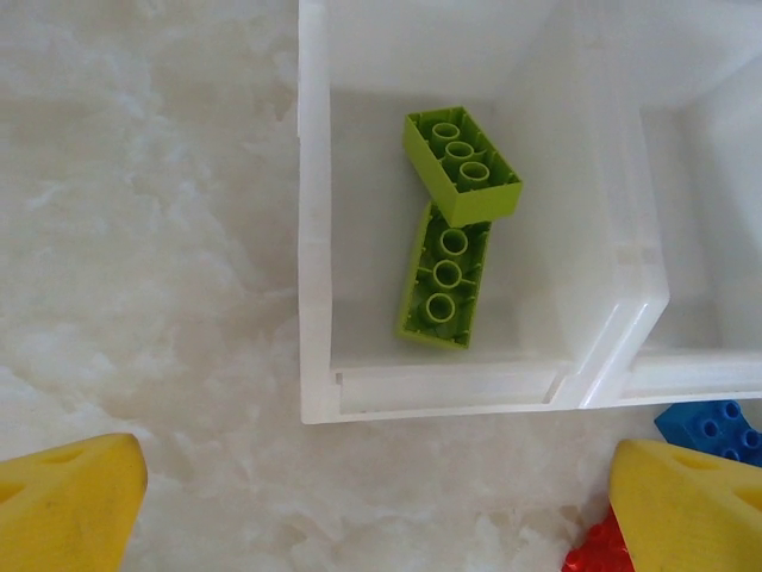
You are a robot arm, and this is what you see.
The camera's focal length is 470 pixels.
Of the red lego seen at 601,553 or the lime green lego seen at 474,187, which would a right-moving sweep hit last?
A. the lime green lego B. the red lego
-> B
If a robot that mixes up left and right were told to grab the one on the left in this view, which of the lime green lego seen at 474,187 or the red lego seen at 601,553 would it grab?
A. the red lego B. the lime green lego
-> A
With scissors working down from the picture's top, which of the lime green lego seen at 474,187 or the red lego seen at 601,553 do they reach first?
A. the lime green lego B. the red lego
-> A
